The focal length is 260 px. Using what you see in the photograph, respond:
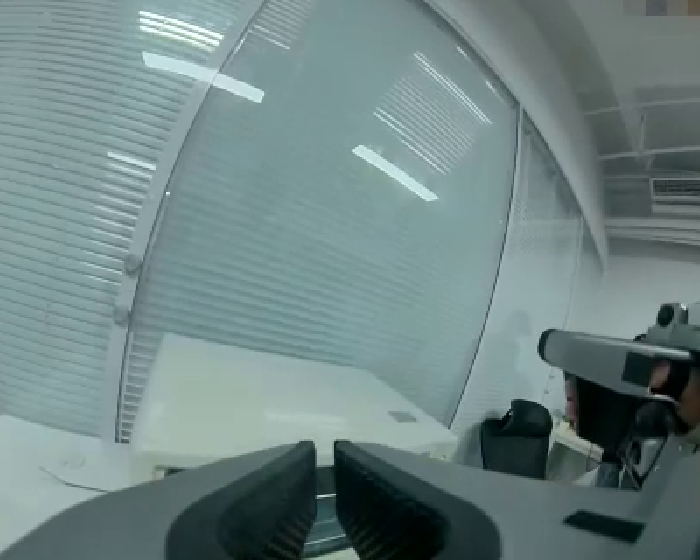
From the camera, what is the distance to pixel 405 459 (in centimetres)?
8.0

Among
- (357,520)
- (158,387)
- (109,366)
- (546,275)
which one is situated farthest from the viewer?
(546,275)

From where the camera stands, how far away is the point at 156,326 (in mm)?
402

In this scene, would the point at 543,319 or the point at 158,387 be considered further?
the point at 543,319

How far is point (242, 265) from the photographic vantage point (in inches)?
19.20

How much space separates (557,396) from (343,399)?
2079 mm

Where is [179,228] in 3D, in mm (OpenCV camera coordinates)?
(-306, -102, 422)

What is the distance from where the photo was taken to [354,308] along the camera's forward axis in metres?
0.62

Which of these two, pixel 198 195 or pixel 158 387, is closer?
pixel 158 387

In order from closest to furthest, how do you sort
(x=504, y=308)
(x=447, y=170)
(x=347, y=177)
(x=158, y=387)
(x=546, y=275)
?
(x=158, y=387) < (x=347, y=177) < (x=447, y=170) < (x=504, y=308) < (x=546, y=275)

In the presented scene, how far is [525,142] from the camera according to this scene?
1054mm

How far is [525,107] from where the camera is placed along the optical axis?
106.3cm

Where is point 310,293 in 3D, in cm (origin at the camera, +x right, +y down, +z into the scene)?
(-8.5, 2.8, 56.6)

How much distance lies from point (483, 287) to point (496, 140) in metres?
0.57

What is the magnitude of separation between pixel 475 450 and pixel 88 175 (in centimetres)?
158.3

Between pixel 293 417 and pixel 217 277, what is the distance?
0.32m

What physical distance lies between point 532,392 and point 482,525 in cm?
171.7

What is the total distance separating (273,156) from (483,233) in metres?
0.72

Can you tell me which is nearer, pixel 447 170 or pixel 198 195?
pixel 198 195

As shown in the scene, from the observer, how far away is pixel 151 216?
0.39 meters

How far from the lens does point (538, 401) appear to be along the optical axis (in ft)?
4.49

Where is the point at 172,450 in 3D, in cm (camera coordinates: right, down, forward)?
(-12.3, 11.7, 13.5)

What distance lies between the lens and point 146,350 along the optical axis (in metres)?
0.39
